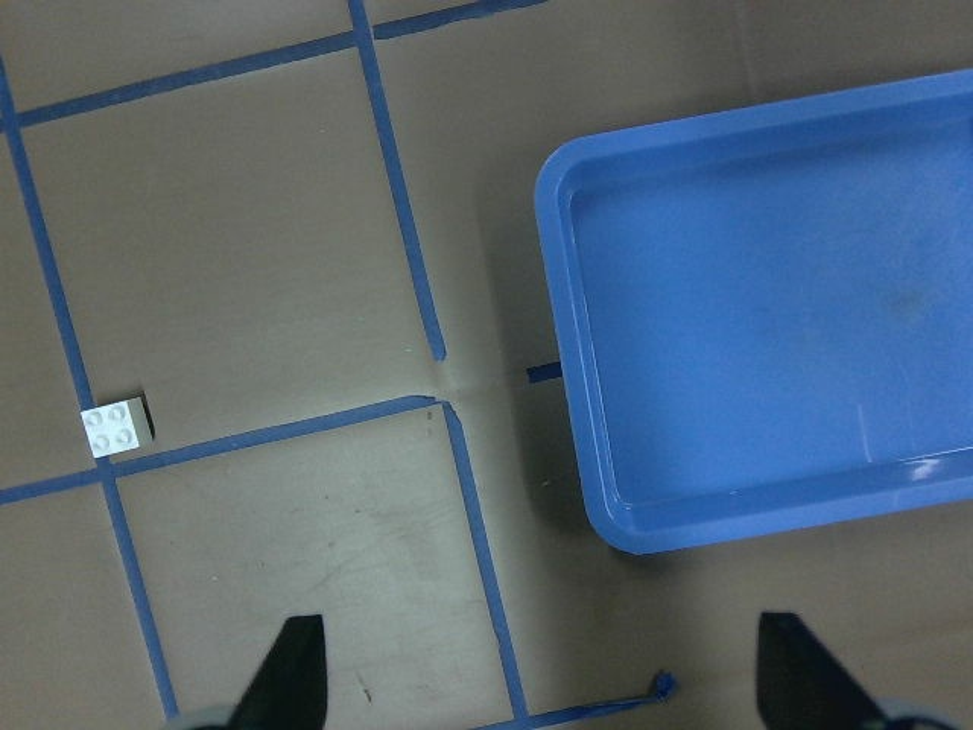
Relative to the gripper, the block at x=116, y=426 is on the left.
Moving straight along its axis, the tool tip reaches the level of the block at x=116, y=426 after 32cm.
